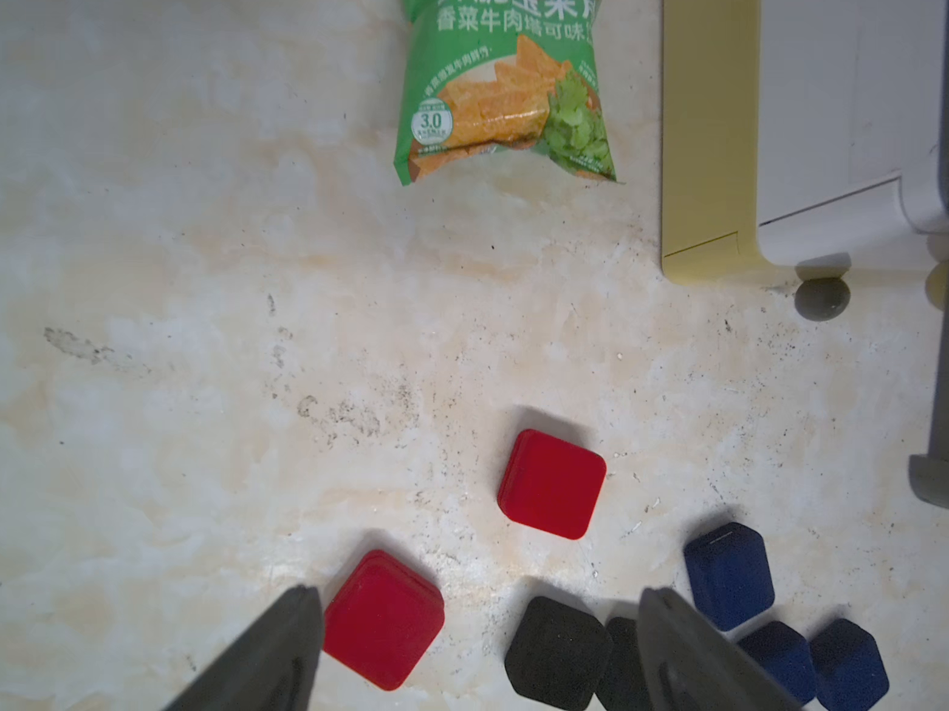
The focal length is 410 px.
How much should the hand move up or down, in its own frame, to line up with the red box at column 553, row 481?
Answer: 8.2 cm down
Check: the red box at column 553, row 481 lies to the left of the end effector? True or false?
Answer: False
